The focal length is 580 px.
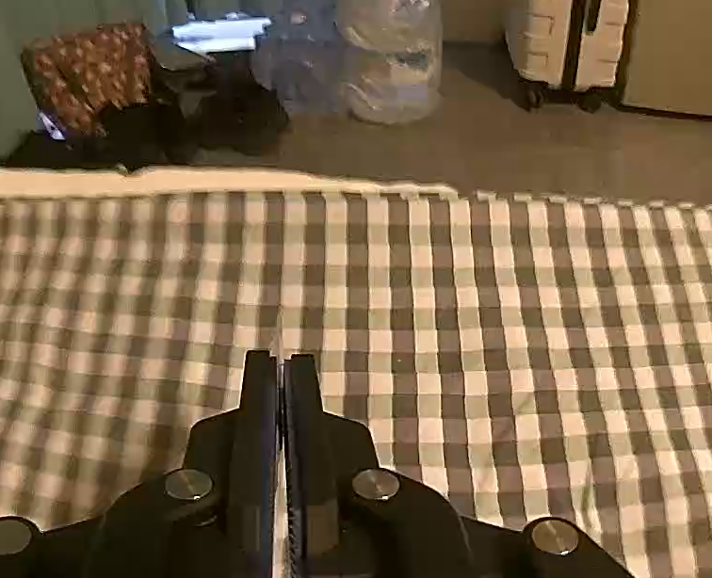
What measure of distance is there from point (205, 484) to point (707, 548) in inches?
7.19

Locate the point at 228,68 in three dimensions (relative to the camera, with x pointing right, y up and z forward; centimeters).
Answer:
(-32.2, 56.6, 138.9)

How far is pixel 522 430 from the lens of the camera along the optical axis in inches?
7.84

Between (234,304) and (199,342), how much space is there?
0.022 m

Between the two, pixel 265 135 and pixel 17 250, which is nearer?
pixel 17 250

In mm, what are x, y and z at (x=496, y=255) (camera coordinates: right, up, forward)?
(60, 13, 242)

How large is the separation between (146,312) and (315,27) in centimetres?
120.3

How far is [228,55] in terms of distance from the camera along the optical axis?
1.471m

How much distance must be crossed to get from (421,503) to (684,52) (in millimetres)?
1499

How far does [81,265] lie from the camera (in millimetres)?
244

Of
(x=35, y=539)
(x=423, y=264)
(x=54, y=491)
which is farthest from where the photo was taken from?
(x=423, y=264)

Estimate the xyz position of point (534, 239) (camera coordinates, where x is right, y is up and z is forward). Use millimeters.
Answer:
(78, 20, 245)

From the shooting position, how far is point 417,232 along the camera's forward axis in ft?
0.815

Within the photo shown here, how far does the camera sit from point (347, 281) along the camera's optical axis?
238 millimetres

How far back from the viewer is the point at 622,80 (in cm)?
130.2

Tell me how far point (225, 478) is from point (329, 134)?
1.271m

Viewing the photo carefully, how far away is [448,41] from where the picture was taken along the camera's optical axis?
1.588 metres

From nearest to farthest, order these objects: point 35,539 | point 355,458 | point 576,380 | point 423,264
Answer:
point 35,539
point 355,458
point 576,380
point 423,264

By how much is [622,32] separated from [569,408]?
1304 millimetres

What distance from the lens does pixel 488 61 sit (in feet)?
4.946

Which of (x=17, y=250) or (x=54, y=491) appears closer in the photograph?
(x=54, y=491)

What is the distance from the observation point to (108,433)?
0.200 m

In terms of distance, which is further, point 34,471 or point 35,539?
point 34,471
